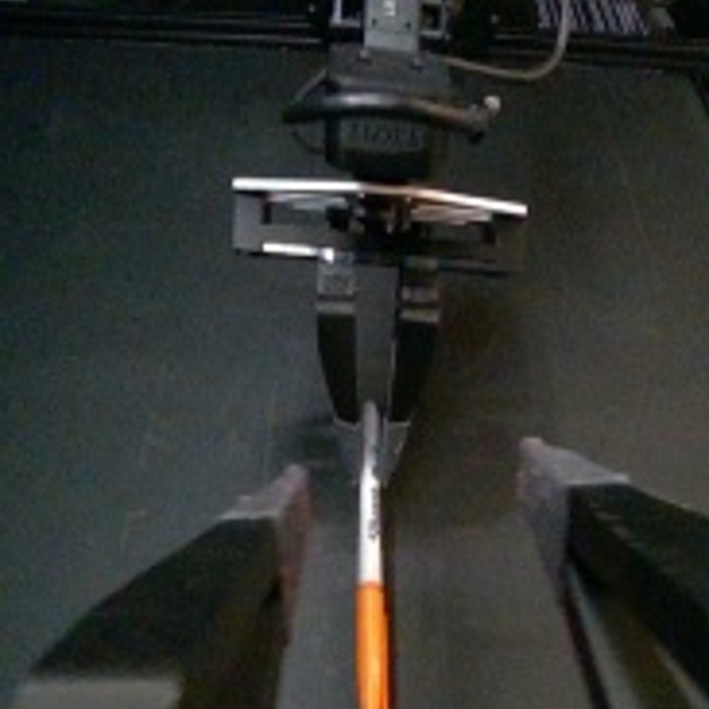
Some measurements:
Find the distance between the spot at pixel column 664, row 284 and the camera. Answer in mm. About 409 millimeters.
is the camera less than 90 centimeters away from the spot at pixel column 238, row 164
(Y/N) Y.
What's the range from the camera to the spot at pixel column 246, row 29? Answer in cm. About 60.6 centimeters.
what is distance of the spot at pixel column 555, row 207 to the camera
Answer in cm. About 45.6 centimeters.
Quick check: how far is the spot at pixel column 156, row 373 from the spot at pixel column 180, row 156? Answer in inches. About 6.4 inches.
